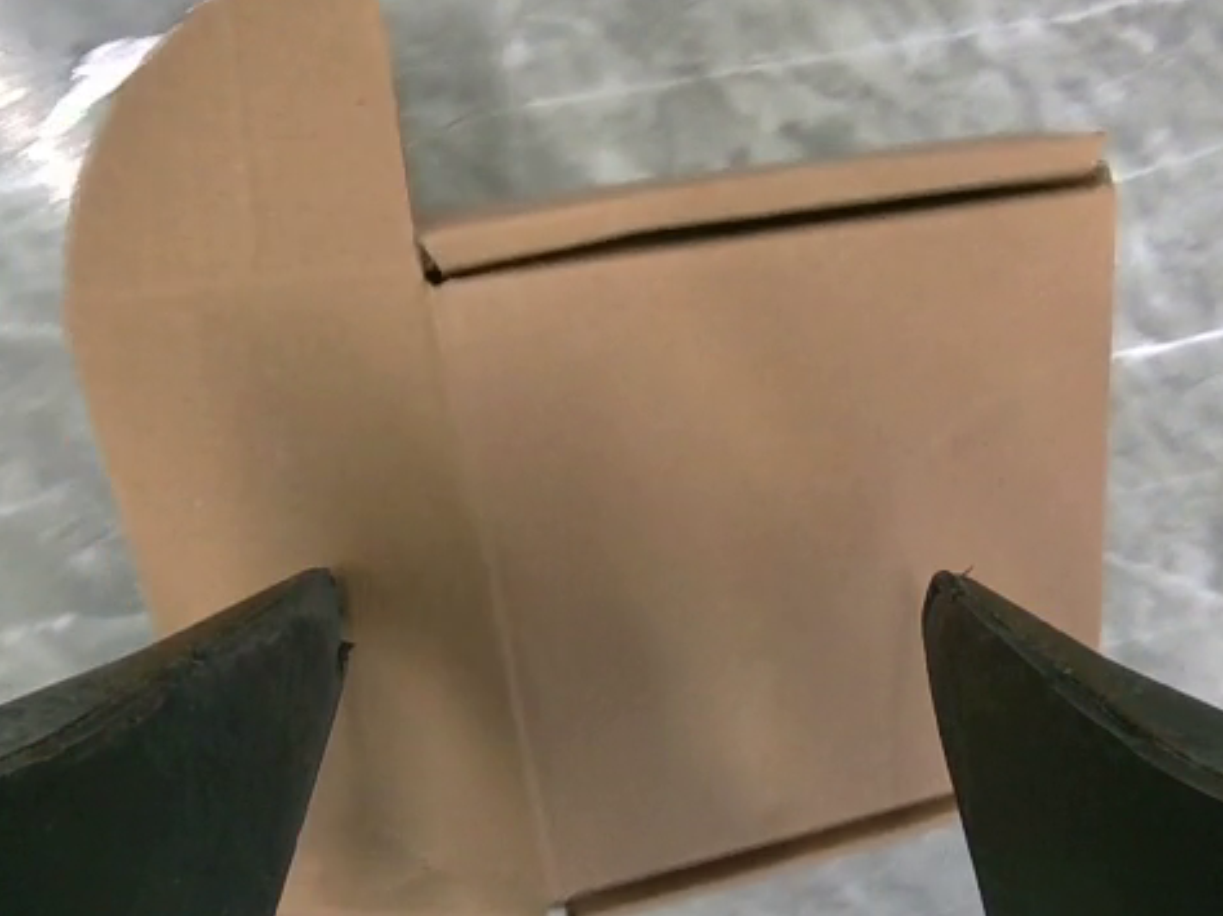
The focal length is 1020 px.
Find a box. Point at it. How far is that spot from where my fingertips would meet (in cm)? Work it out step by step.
Where the fingertips would meet: at (630, 597), depth ≈ 14.9 cm
Box: at (633, 458), depth ≈ 14.5 cm
Forward = object depth − fingertip depth = 14.5 − 14.9 = -0.4 cm
Right of the fingertips ≈ 0.1 cm
Down from the fingertips ≈ -2.0 cm
Straight-line distance = √(forward² + right² + down²) = √((-0.4)² + 0.1² + (-2.0)²) = 2.0 cm
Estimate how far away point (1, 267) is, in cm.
17.5
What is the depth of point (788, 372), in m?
0.147
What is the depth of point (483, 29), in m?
0.181
